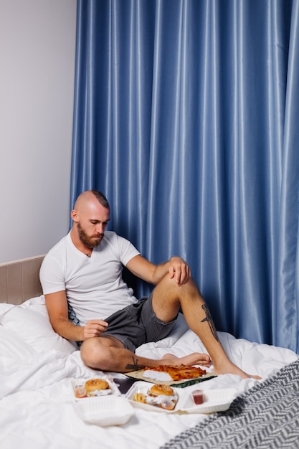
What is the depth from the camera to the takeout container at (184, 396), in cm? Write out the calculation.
Edges: (126, 394), (231, 402)
Real size across the line of sight ~ 32.8 cm
Size in pixels = sqrt((231 - 126)**2 + (402 - 394)**2) = 105 px
Focal length ~ 500 px
Depth = focal length * real size / size in pixels = 500 * 32.8 / 105 = 156.2 cm
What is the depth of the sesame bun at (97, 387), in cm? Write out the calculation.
Edges: (84, 388), (107, 382)
Real size across the line of sight ~ 8.0 cm
Size in pixels = sqrt((107 - 84)**2 + (388 - 382)**2) = 24 px
Depth = focal length * real size / size in pixels = 500 * 8.0 / 24 = 166.7 cm
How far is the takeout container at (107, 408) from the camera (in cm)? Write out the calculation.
Edges: (77, 413), (133, 408)
Real size across the line of sight ~ 16.7 cm
Size in pixels = sqrt((133 - 77)**2 + (413 - 408)**2) = 56 px
Depth = focal length * real size / size in pixels = 500 * 16.7 / 56 = 149.1 cm
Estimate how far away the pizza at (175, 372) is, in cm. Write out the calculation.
Edges: (145, 371), (203, 369)
Real size across the line of sight ~ 22.6 cm
Size in pixels = sqrt((203 - 145)**2 + (371 - 369)**2) = 58 px
Depth = focal length * real size / size in pixels = 500 * 22.6 / 58 = 194.8 cm
